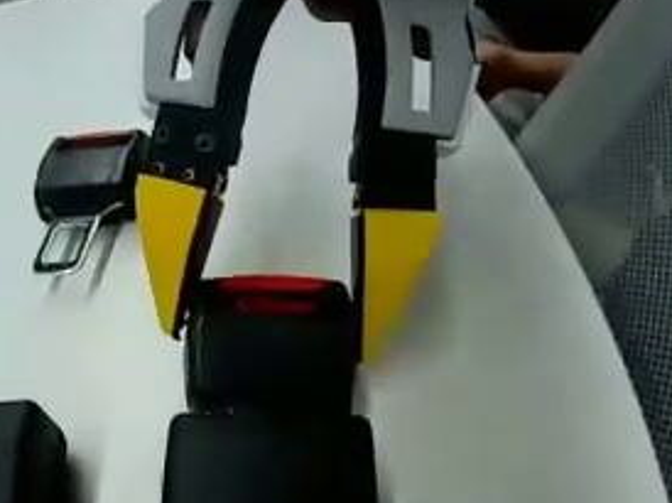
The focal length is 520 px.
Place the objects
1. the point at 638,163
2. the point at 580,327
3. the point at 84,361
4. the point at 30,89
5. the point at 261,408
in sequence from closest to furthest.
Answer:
the point at 261,408, the point at 84,361, the point at 580,327, the point at 638,163, the point at 30,89

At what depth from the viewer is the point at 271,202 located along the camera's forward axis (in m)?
0.236

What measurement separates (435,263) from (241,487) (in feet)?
0.443

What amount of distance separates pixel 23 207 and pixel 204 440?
0.571ft

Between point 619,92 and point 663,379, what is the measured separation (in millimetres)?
151

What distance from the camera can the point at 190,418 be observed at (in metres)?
0.123

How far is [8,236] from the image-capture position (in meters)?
0.206

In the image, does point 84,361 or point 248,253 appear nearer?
point 84,361

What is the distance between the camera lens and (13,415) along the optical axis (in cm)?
11.3

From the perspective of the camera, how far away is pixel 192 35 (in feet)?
0.508

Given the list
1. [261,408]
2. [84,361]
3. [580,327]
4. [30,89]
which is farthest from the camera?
[30,89]

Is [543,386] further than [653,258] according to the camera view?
No

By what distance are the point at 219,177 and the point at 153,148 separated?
2.3cm

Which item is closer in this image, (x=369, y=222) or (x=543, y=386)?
(x=369, y=222)

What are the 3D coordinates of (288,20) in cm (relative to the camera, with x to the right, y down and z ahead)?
(-3.5, -21.0, 43.7)

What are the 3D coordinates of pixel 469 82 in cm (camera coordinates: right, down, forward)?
(4.2, -5.4, 15.4)

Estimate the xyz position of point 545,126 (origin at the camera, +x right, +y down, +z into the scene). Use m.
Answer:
(0.128, -0.081, 0.296)

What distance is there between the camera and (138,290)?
189 millimetres

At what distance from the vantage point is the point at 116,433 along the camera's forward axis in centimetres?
14.5

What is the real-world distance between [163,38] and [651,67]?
236 millimetres

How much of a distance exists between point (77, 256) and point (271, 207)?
8.7cm

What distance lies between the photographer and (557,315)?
0.682ft

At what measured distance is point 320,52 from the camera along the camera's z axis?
0.381 metres
